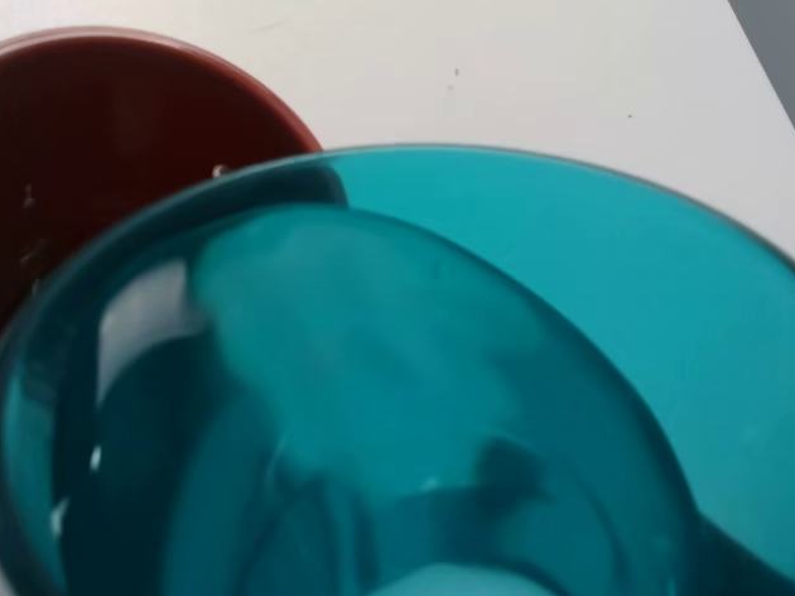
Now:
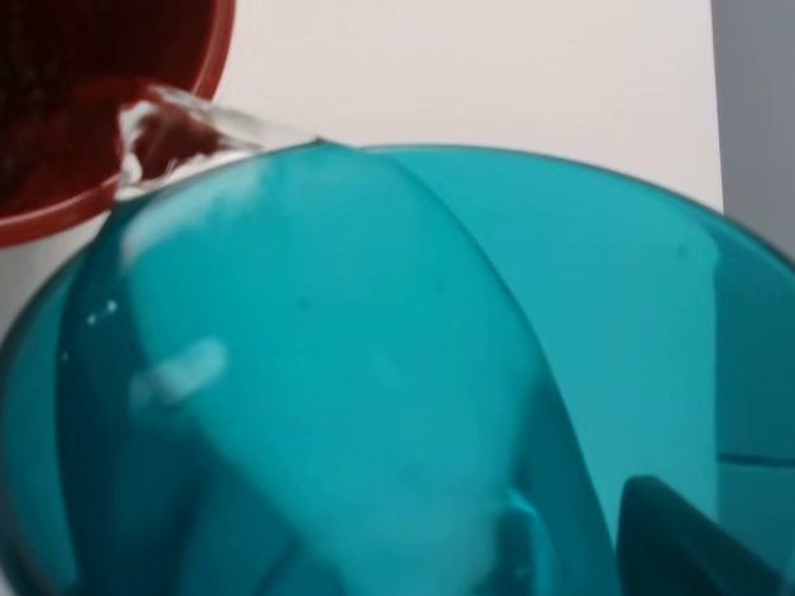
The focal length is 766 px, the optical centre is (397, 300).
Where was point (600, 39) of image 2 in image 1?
[706, 151]
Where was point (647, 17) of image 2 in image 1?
[748, 119]
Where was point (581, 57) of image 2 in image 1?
[692, 170]
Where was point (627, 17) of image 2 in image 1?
[727, 124]
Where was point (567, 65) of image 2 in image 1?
[680, 180]
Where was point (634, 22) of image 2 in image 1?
[735, 127]
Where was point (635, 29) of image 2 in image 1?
[739, 133]
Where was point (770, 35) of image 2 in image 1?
out of view
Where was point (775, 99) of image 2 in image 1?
out of view
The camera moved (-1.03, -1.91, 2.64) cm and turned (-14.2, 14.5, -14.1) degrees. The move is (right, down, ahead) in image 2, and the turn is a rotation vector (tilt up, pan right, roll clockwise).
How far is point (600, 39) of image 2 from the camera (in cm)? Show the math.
In image 1: (706, 151)
Lens distortion: small
With the camera's turn undone = (706, 151) rotated by (14.2, -14.5, 14.1) degrees = (561, 19)
Parallax in x = 561 - 600 = -39 px
Pixels from centre = 561 - 397 = 164 px
Depth = (focal length * move right - pixels from centre * move ahead) / parallax = (766 * (-1.03) - 164 * 2.64) / (-39) = (-788.98 - 432.96) / (-39) = -1221.94 / (-39) = 31.3 cm
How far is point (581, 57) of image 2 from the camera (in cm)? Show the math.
In image 1: (692, 170)
Lens distortion: small
With the camera's turn undone = (692, 170) rotated by (14.2, -14.5, 14.1) degrees = (543, 34)
Parallax in x = 543 - 581 = -38 px
Pixels from centre = 543 - 397 = 146 px
Depth = (focal length * move right - pixels from centre * move ahead) / parallax = (766 * (-1.03) - 146 * 2.64) / (-38) = (-788.98 - 385.44) / (-38) = -1174.42 / (-38) = 30.9 cm
